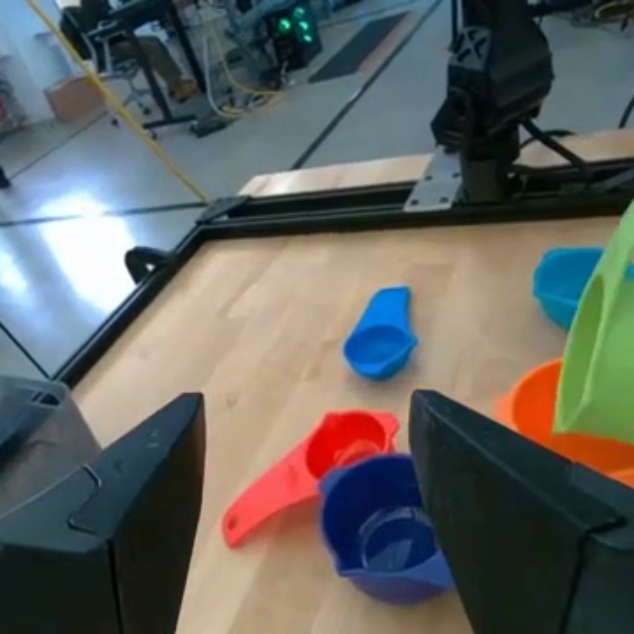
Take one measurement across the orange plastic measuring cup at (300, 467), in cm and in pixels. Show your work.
Real size ≈ 13.1 cm
Opposite edges: (223, 515), (389, 414)
Size in pixels = sqrt((389 - 223)^2 + (515 - 414)^2) = 194 px
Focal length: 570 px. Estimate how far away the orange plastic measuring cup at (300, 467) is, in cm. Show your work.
Depth = focal length * real size / size in pixels = 570 * 13.1 / 194 = 38.5 cm
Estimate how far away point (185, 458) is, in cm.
8.3
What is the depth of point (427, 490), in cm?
9.8
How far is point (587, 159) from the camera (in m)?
0.58
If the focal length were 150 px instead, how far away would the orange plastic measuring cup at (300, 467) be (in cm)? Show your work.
Depth = focal length * real size / size in pixels = 150 * 13.1 / 194 = 10.1 cm
